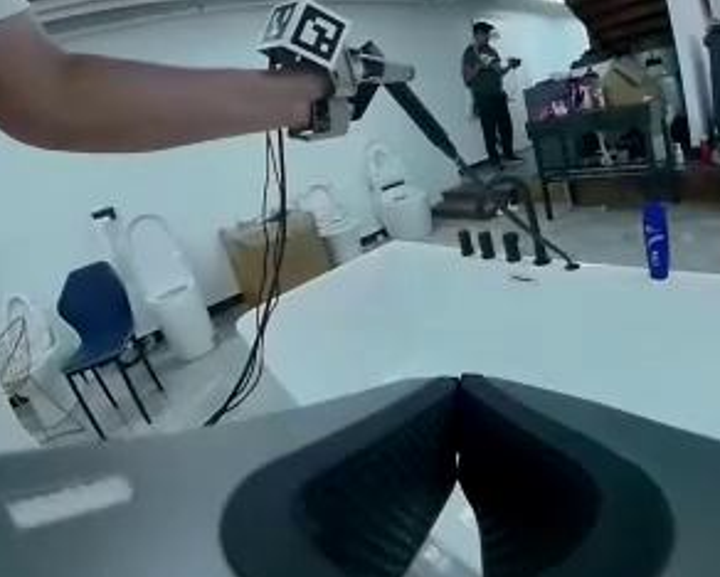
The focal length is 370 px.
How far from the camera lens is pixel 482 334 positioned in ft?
3.810

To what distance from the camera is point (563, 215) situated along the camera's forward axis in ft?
9.055

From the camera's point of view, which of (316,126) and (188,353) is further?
(188,353)

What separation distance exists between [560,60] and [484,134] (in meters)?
2.684

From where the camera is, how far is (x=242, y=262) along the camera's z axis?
272.9cm

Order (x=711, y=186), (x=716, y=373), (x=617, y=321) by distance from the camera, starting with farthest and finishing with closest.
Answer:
(x=711, y=186)
(x=617, y=321)
(x=716, y=373)

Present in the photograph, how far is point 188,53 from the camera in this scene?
2.699 metres

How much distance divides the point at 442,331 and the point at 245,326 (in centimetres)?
66.5

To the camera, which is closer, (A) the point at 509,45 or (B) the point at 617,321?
(B) the point at 617,321

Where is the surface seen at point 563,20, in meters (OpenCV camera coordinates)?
(3.352, -4.582, 4.669)

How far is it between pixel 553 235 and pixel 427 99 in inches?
91.56

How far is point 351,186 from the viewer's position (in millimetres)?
3629

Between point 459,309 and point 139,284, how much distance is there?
2.480 m

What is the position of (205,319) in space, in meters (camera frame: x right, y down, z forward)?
(-1.057, 0.231, 2.651)

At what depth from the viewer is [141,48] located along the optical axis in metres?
2.531

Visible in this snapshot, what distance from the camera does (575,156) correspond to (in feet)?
9.039

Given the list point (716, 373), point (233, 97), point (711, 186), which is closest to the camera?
point (233, 97)

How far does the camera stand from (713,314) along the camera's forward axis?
0.548 meters

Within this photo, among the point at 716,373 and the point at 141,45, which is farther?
the point at 141,45

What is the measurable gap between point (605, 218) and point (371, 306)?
83.84 inches

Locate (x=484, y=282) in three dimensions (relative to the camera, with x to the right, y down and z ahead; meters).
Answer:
(0.382, -0.011, 1.125)

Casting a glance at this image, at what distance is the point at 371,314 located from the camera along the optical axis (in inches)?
55.95

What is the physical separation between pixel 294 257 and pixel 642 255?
2269 mm
